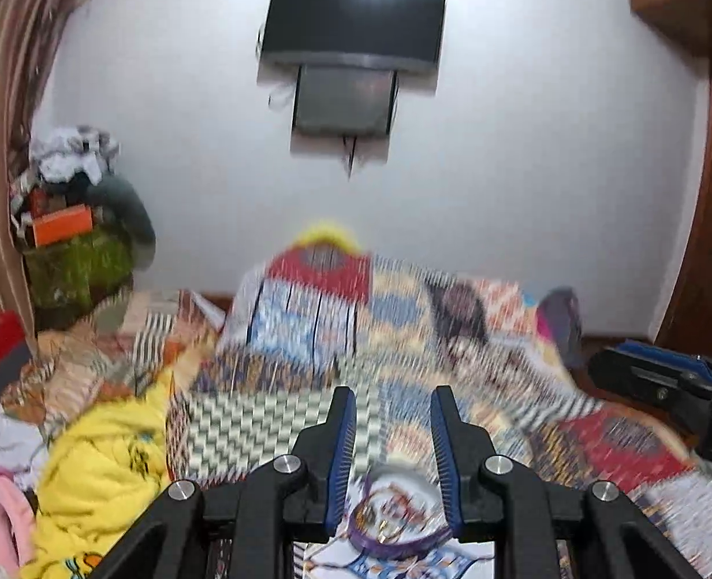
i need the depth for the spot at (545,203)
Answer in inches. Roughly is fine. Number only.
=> 59
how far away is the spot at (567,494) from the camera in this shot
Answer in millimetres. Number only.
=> 61
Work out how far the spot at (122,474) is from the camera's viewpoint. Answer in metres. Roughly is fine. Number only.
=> 0.36
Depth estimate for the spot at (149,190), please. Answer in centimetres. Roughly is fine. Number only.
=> 147
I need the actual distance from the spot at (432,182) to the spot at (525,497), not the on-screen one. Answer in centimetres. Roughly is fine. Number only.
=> 155
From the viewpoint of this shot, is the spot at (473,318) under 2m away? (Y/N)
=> Y
